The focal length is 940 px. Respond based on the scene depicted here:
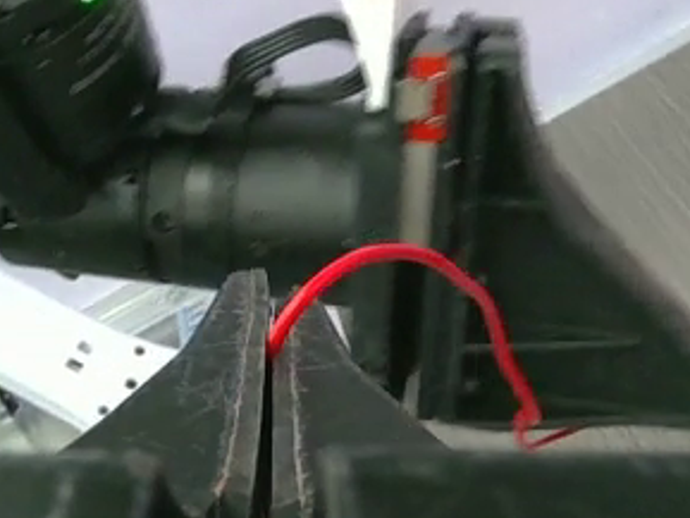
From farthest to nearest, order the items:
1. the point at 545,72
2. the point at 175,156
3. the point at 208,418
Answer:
the point at 545,72, the point at 175,156, the point at 208,418

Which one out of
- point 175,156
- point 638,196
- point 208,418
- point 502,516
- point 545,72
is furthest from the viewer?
point 545,72

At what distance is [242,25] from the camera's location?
66.7cm

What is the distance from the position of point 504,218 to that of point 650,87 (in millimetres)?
480

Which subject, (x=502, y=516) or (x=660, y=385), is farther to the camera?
(x=660, y=385)

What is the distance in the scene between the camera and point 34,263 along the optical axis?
0.841 feet

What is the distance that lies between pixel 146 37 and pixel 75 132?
1.12 inches

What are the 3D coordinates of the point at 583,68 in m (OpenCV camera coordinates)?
(0.179, -0.145, 0.708)

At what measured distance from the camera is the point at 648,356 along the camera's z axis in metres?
0.246

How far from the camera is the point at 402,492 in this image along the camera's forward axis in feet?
0.114

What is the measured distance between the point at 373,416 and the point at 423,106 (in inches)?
4.84

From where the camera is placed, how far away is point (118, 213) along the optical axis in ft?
0.775

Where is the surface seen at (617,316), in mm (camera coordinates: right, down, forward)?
(68, 14, 241)

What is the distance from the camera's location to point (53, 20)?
0.592 feet

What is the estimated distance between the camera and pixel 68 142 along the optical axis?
0.213 meters

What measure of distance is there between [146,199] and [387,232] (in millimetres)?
63

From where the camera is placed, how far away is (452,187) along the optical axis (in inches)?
8.55

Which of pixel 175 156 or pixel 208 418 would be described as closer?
pixel 208 418

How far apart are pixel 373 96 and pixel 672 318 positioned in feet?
0.323

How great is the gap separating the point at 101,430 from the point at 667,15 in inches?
28.58

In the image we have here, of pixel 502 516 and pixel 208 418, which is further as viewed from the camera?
pixel 208 418

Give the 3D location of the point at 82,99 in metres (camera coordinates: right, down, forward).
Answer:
(-0.059, -0.036, 0.203)

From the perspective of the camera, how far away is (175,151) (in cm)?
23.1
